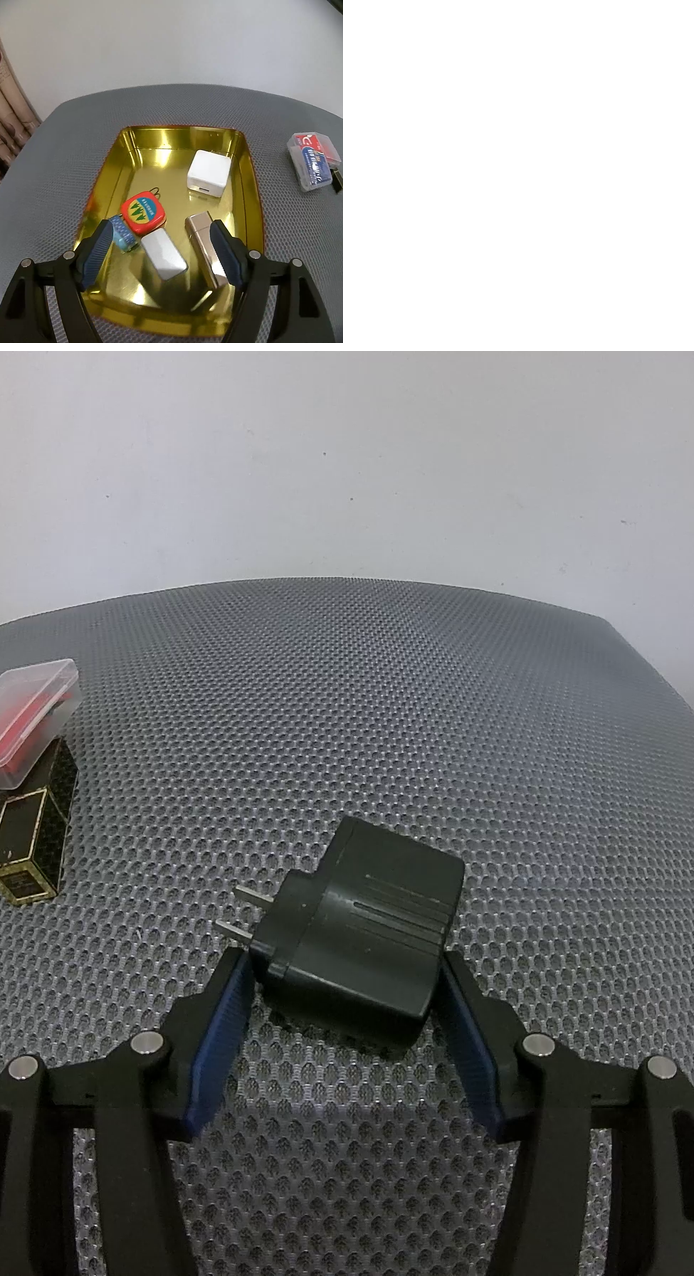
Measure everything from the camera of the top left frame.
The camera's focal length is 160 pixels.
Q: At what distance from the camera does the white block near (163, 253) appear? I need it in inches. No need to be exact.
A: 6 inches
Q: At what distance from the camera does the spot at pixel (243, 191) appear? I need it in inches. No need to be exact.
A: 8 inches
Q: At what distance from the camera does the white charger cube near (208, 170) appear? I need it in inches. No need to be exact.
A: 8 inches
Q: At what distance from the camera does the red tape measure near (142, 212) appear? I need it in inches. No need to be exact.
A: 7 inches
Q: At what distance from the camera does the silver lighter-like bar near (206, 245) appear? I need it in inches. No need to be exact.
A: 6 inches
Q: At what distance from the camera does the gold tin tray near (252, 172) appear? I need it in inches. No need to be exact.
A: 7 inches
